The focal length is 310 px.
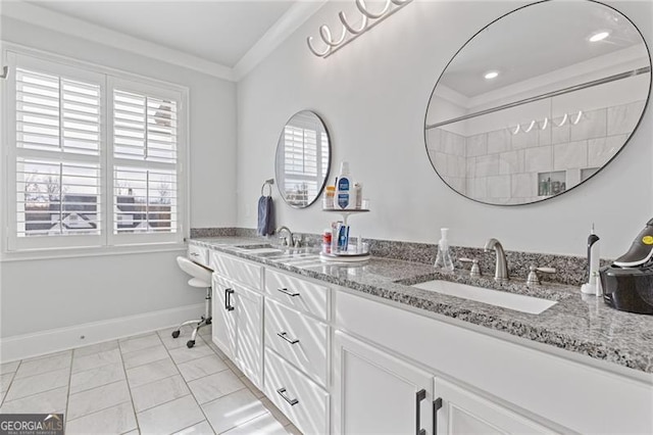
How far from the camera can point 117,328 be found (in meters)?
2.82

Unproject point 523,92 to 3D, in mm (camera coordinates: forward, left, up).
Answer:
(1237, -790, 500)

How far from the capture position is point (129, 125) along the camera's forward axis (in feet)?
9.36

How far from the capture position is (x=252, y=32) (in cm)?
272

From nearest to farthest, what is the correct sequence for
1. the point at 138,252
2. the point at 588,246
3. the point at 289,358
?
the point at 588,246
the point at 289,358
the point at 138,252

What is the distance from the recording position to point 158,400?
186 cm

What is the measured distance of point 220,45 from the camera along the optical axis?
2.94m

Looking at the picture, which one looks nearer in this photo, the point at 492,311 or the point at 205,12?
the point at 492,311

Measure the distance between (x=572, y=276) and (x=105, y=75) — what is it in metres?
3.60

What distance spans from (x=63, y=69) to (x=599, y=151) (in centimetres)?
360

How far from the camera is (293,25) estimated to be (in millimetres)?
2490

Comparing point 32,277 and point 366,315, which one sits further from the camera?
point 32,277

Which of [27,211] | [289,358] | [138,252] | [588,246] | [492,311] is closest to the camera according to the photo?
[492,311]

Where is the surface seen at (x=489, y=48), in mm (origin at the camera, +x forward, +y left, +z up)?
(1328, -699, 725)

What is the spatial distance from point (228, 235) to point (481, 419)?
10.0 ft

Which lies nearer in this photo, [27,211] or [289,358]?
[289,358]

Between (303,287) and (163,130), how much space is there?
249 cm

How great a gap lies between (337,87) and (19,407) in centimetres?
273

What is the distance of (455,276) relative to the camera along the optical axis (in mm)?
1304

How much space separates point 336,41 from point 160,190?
2.12 m

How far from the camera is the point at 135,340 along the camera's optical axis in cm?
278

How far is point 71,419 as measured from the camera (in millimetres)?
1688

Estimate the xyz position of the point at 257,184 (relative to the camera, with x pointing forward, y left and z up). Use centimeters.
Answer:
(311, 69, 33)
